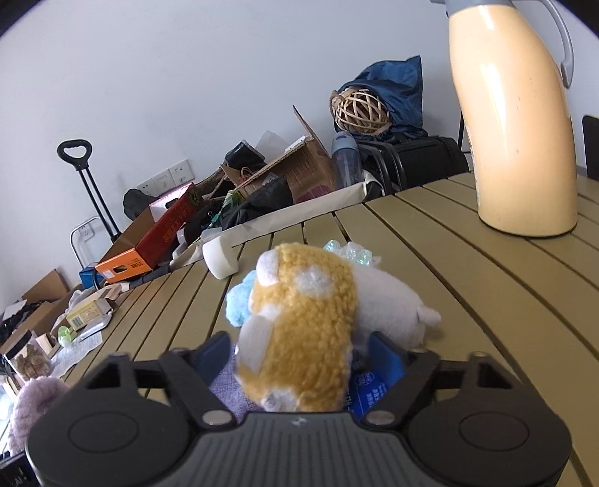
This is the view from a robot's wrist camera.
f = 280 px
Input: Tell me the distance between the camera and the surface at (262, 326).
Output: 10.8 cm.
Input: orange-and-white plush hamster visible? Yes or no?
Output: Yes.
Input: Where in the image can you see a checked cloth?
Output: I can't find the checked cloth in this picture.
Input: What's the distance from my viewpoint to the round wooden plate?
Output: I can't answer that: there isn't a round wooden plate in the photo.
